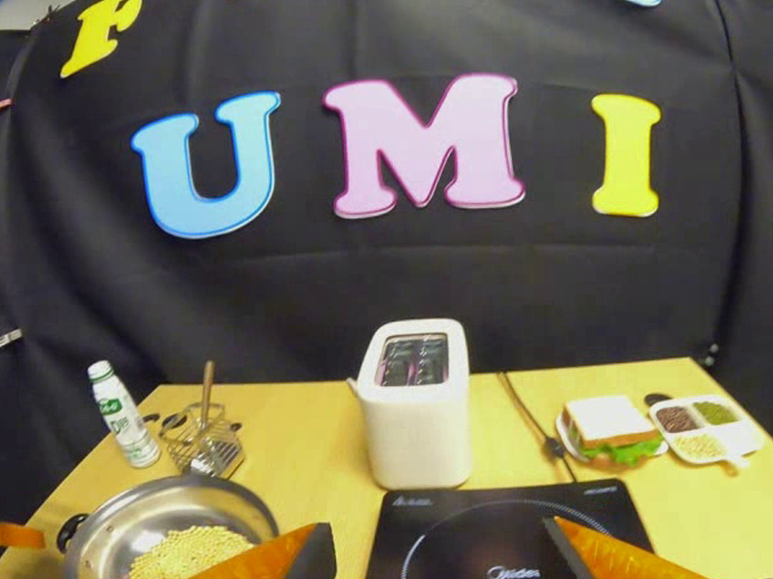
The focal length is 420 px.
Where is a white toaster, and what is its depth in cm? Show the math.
Position in the image: (410, 383)
Edges: (361, 406), (469, 402)
Apparent size = sqrt((469 - 361)^2 + (406 - 402)^2) = 108 px
Real size ≈ 11.5 cm
Depth = focal length * real size / apparent size = 420 * 11.5 / 108 = 44.7 cm
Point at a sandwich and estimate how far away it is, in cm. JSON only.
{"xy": [612, 431], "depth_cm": 49.6}
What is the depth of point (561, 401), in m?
0.662
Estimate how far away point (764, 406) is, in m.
0.781
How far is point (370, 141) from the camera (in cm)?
68.1
